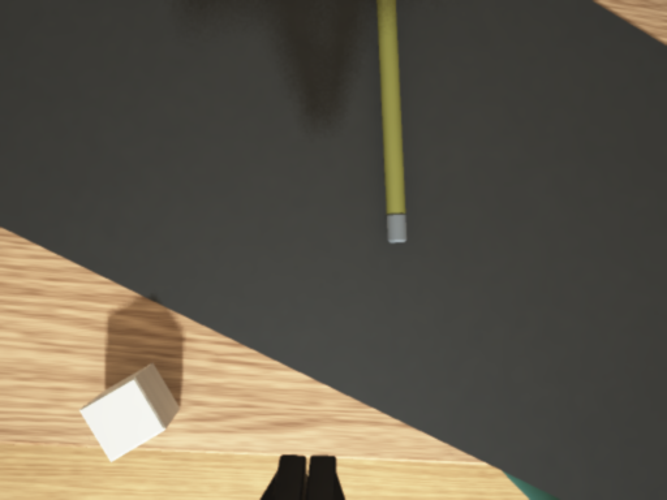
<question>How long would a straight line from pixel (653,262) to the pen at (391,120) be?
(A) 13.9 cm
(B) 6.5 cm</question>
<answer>(A) 13.9 cm</answer>
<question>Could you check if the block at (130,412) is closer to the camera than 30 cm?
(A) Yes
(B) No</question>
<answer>(A) Yes</answer>
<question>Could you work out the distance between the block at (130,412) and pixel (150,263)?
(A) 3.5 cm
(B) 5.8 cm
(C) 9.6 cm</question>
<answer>(B) 5.8 cm</answer>
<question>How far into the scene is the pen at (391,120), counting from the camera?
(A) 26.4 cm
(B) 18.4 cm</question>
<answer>(B) 18.4 cm</answer>
